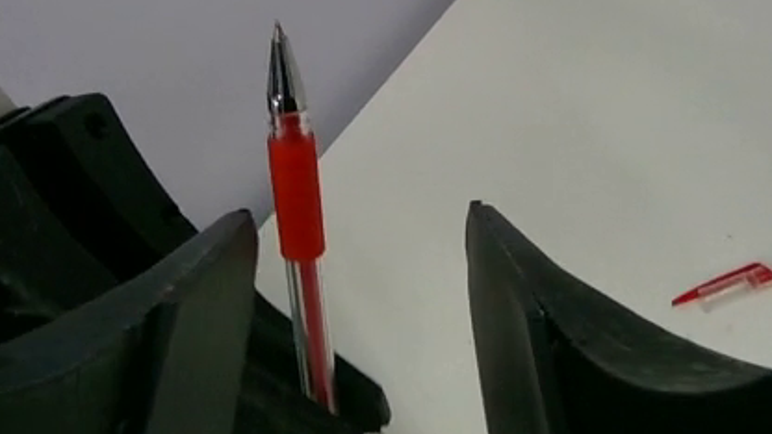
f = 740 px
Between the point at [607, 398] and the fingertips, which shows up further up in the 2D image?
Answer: In the 2D image, the fingertips appear further up.
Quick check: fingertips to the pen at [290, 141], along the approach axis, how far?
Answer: Close to 0.017 metres.
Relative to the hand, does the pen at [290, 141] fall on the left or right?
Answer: Confirmed: left.
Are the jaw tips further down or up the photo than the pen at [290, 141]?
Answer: In the photo, the jaw tips appear further down.
